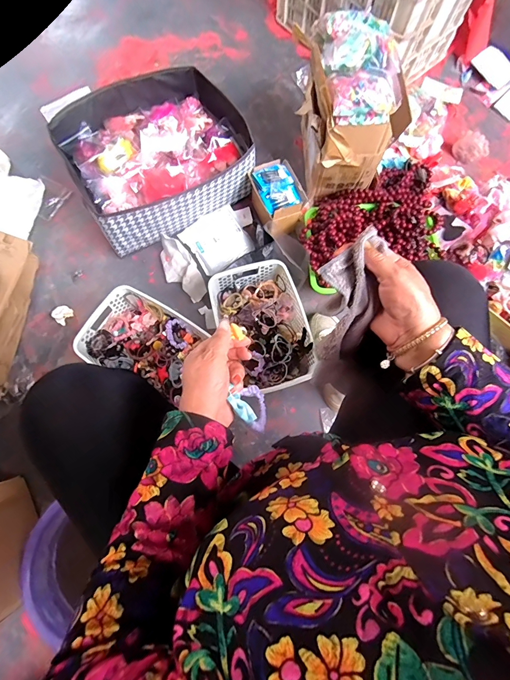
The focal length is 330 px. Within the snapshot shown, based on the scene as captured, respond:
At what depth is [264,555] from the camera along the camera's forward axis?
20.8cm

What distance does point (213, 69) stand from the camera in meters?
1.102

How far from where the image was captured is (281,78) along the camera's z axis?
42.24 inches

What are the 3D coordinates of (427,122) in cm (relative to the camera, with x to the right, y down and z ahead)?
(51.0, -64.2, 98.6)

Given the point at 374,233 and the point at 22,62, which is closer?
the point at 374,233

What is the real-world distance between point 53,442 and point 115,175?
2.218 feet

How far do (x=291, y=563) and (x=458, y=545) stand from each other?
0.308ft

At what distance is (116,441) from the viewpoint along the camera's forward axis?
41.5 cm

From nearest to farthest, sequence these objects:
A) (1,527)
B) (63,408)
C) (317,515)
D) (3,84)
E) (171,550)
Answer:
1. (317,515)
2. (171,550)
3. (63,408)
4. (1,527)
5. (3,84)

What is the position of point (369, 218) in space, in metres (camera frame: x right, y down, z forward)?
(0.284, -0.303, 0.831)

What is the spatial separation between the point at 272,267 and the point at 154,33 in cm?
101.4

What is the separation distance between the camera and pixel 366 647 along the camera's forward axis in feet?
0.496

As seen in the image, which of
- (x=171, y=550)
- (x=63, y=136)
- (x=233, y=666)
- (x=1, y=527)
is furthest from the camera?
(x=63, y=136)

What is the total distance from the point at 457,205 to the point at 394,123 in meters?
0.305

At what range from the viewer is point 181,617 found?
0.651ft

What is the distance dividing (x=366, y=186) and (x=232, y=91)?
0.556 metres

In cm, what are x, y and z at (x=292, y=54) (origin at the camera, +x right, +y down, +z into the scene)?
(12.5, -95.9, 112.4)

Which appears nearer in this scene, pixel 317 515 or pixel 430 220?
pixel 317 515

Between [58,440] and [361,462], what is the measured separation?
32.8 centimetres

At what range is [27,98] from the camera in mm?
1050

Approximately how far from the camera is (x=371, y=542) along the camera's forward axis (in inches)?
7.85

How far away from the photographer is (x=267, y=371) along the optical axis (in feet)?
2.512

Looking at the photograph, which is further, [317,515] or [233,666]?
[317,515]
